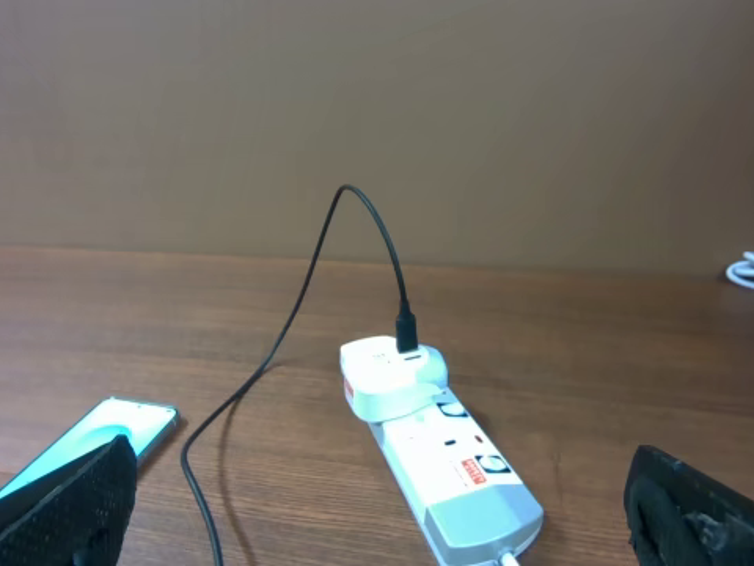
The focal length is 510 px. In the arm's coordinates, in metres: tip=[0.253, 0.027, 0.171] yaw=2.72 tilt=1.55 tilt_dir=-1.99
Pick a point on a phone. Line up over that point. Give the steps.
Phone: at (140, 418)
Where the gripper would land: below the picture
Gap right in the picture ≈ -0.178 m
Gap up in the picture ≈ 0.221 m
Picture right, in the arm's axes = (cos(yaw), sin(yaw)) = (cos(2.72), sin(2.72)) = (-0.912, 0.409)
Picture up, in the arm's axes = (-sin(yaw), cos(yaw)) = (-0.409, -0.912)
Move = gap right × picture right + gap up × picture up = -0.178 × (-0.912, 0.409) + 0.221 × (-0.409, -0.912) = (0.072, -0.274) m
Goal = tip + move = (0.253, 0.027) + (0.072, -0.274) = (0.325, -0.247) m
Distance to move = √(0.072² + (-0.274)²) = 0.283 m
Lined up already (within 0.02 m)? 0.283 ≥ 0.02, so no
